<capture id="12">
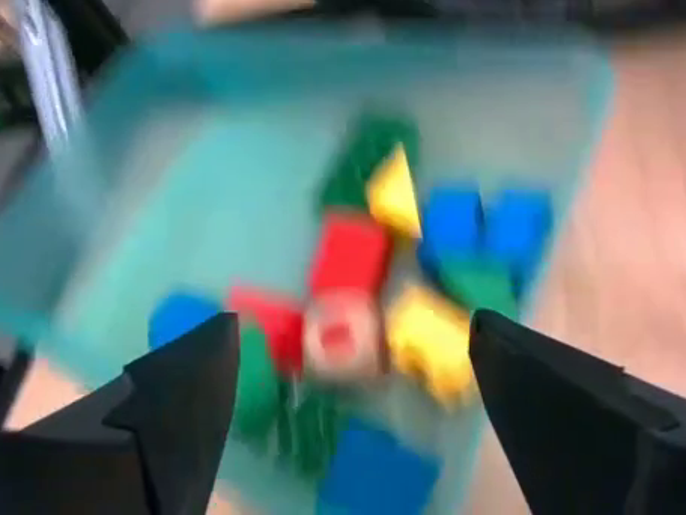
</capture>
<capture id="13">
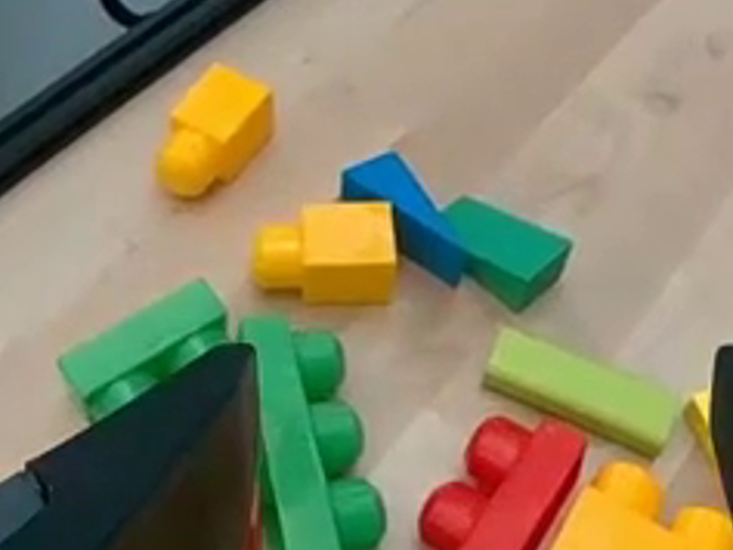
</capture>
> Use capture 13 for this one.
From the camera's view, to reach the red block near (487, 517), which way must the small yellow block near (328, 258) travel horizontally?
Right
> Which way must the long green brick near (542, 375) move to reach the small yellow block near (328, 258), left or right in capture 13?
Left
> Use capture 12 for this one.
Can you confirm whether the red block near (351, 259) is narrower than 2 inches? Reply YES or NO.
YES
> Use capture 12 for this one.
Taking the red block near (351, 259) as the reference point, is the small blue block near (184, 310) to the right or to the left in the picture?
Left
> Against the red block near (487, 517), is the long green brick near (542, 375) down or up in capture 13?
Up
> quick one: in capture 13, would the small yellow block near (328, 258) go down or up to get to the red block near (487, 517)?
Down
